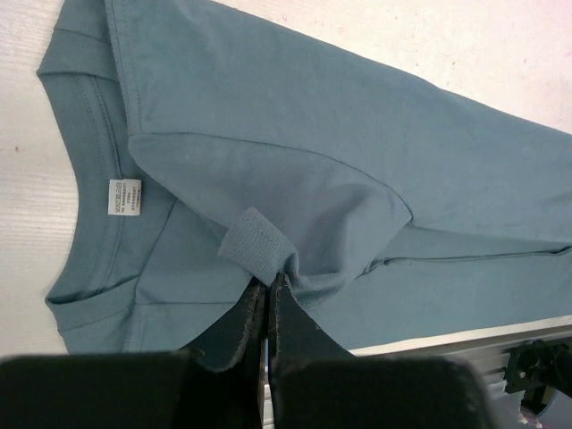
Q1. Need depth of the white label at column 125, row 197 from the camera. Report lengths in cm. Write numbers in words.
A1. twenty-four centimetres

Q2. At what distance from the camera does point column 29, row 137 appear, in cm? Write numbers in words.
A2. twenty-one centimetres

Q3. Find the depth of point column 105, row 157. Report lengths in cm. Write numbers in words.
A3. twenty-three centimetres

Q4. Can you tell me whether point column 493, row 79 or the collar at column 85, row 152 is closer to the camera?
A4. the collar at column 85, row 152

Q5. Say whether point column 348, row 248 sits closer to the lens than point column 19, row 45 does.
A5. no

